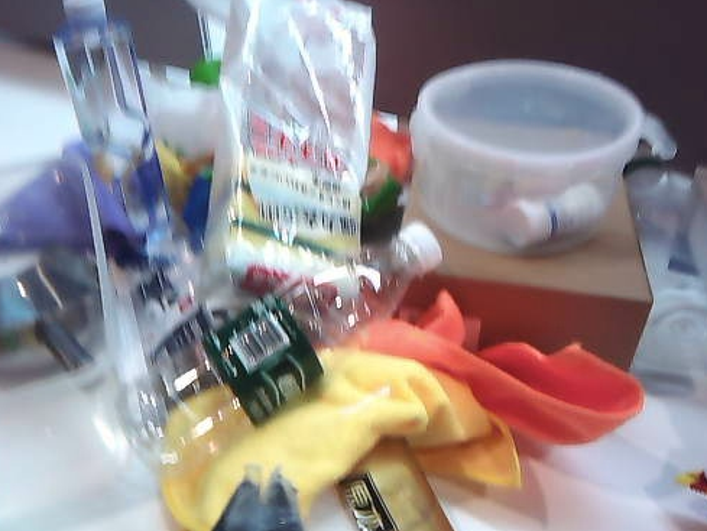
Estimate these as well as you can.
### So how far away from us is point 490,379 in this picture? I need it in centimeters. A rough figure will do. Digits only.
41

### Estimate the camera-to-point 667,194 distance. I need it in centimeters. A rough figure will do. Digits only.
65

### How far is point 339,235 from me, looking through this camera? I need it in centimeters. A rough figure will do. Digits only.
49

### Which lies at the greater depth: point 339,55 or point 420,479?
point 339,55

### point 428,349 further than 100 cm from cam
Nope

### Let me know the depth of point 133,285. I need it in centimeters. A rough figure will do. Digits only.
59

